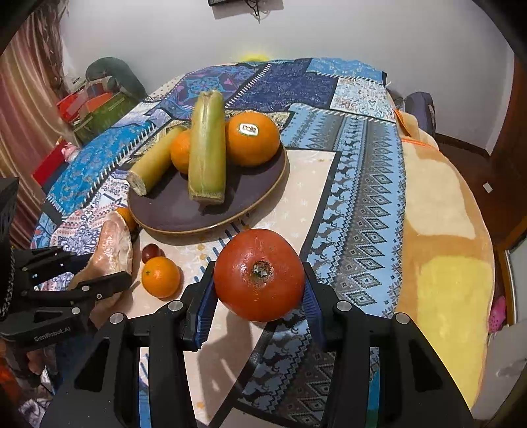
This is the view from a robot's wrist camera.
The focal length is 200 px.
Question: What's the as-the-crow-flies distance from the red tomato at (259, 271) to the patterned blue patchwork cloth at (328, 104)? Give it in inches. A rough figure will do.
Answer: 14

Question: Would a 4 in slot accommodate the red tomato at (259, 271) widthwise?
Answer: Yes.

Question: Between the patterned blue patchwork cloth at (328, 104) and the dark purple plate, which is further from where the shot was taken?
Answer: patterned blue patchwork cloth

